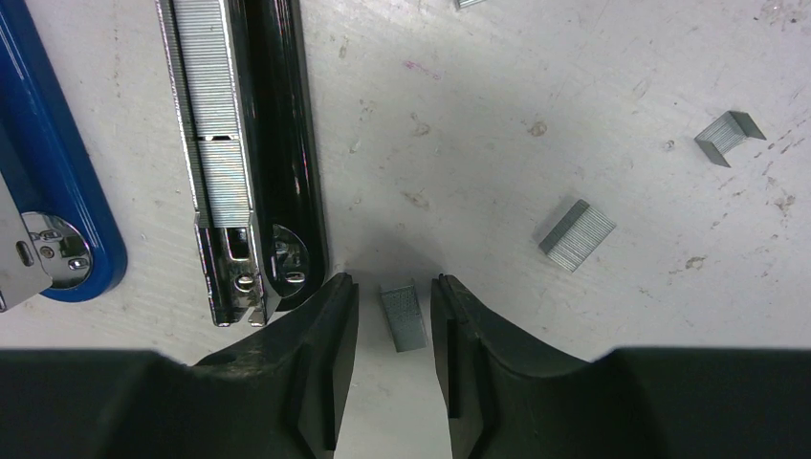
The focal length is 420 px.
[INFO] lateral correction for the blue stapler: left
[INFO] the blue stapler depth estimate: 13 centimeters
